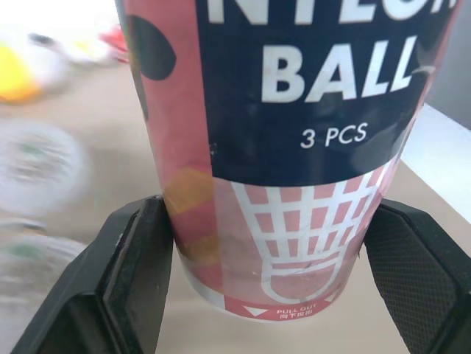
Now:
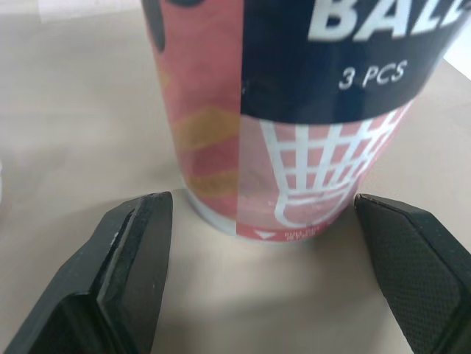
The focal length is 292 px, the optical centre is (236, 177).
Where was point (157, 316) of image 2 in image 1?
on the gripper
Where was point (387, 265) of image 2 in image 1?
on the gripper
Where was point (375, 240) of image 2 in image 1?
on the gripper
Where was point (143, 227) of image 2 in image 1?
on the gripper
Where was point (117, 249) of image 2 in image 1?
on the gripper
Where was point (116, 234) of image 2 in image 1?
on the gripper
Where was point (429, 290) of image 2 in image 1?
on the gripper
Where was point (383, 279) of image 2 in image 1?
on the gripper
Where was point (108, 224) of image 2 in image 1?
on the gripper
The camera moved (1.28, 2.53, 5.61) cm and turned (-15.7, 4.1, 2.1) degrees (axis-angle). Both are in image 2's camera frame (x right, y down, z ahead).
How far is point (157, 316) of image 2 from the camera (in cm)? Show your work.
Same point in image 1: it moves with the camera, so can't triangulate
Depth ≈ 7.2 cm
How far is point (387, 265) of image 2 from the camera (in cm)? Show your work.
Same point in image 1: it moves with the camera, so can't triangulate
Depth ≈ 7.9 cm
